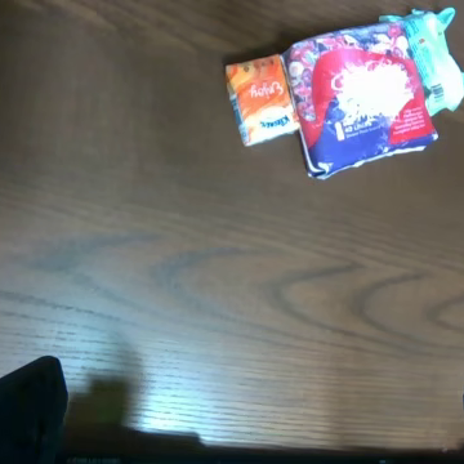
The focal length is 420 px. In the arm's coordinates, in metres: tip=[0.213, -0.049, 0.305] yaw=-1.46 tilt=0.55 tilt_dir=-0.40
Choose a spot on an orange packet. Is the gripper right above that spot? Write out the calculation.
Orange packet: at (257, 79)
Spot straight below the gripper: (167, 271)
Error right in the image ≈ 0.074 m
Error up in the image ≈ 0.179 m
Image right, in the arm's axes = (cos(yaw), sin(yaw)) = (cos(-1.46), sin(-1.46)) = (0.111, -0.994)
Image up, in the arm's axes = (-sin(yaw), cos(yaw)) = (0.994, 0.111)
Move = error right × image right + error up × image up = 0.074 × (0.111, -0.994) + 0.179 × (0.994, 0.111) = (0.186, -0.054) m
Target = tip + move = (0.213, -0.049) + (0.186, -0.054) = (0.399, -0.103) m
Length of the move = √(0.186² + (-0.054)²) = 0.194 m
Lined up (within 0.02 m)? 0.194 ≥ 0.02, so no
